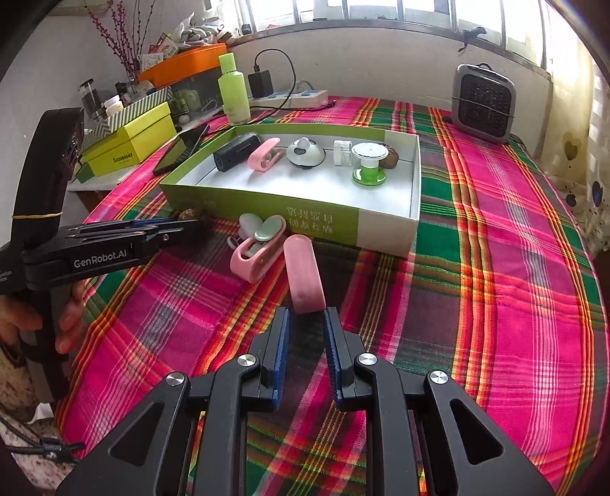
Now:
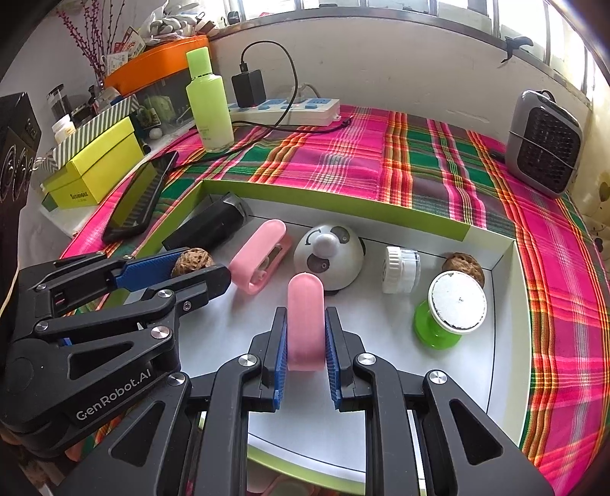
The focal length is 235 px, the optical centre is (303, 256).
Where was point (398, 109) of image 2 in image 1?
[375, 96]
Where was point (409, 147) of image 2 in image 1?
[373, 115]
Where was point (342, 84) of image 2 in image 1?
[333, 81]
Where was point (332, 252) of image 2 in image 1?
[306, 146]
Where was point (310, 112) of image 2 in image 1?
[305, 98]
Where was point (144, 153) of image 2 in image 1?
[177, 131]
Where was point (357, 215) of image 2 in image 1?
[322, 134]
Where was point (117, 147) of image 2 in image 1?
[158, 123]
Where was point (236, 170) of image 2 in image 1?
hidden
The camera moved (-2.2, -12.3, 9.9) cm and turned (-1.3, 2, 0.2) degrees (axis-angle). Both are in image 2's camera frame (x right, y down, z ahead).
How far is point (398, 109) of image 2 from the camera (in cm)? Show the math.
Same point in image 1: (375, 96)
Lens distortion: too large to triangulate
Estimated depth ≈ 39.7 cm
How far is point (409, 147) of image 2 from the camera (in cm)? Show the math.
Same point in image 1: (373, 115)
Lens distortion: too large to triangulate
Estimated depth ≈ 25.1 cm
